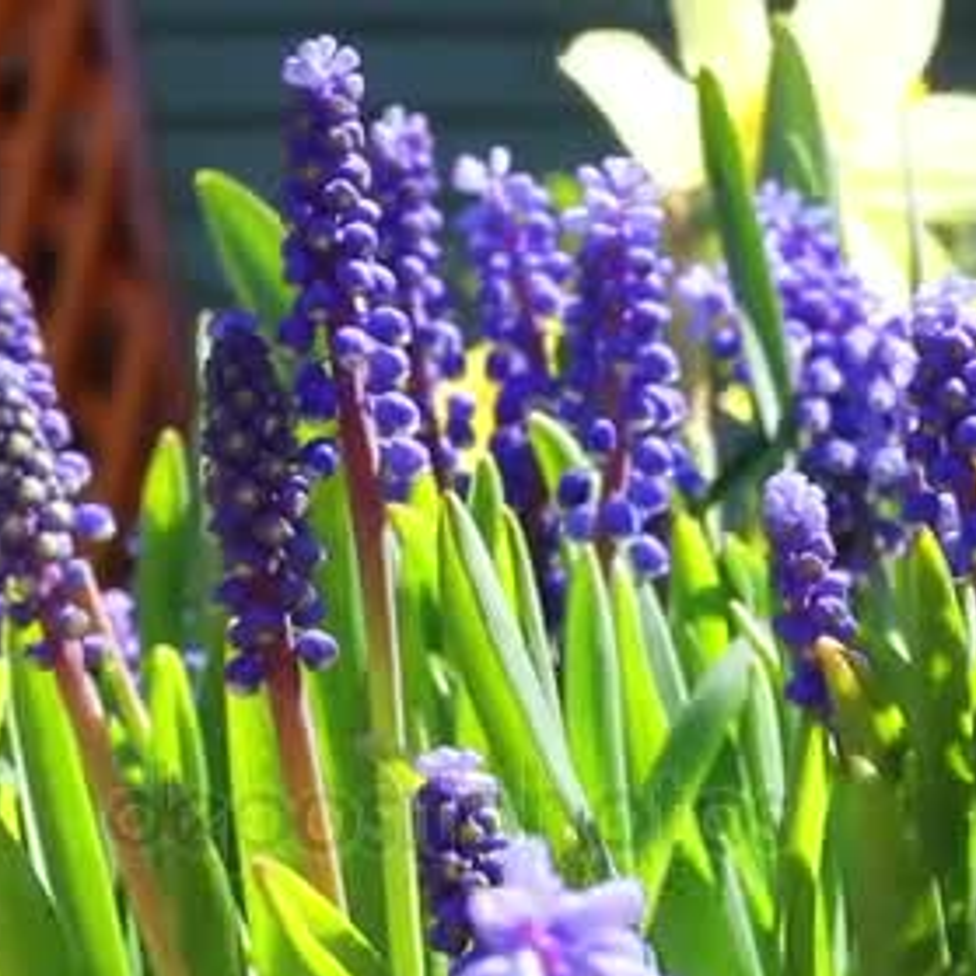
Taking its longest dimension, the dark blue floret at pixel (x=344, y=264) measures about 5.1 cm.
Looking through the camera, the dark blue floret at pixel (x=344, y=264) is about 58.4 cm away.
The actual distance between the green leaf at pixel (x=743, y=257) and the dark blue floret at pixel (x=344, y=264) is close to 14.0 cm.
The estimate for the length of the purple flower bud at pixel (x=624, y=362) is 5.3 cm.
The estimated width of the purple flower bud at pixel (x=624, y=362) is 1.3 cm.
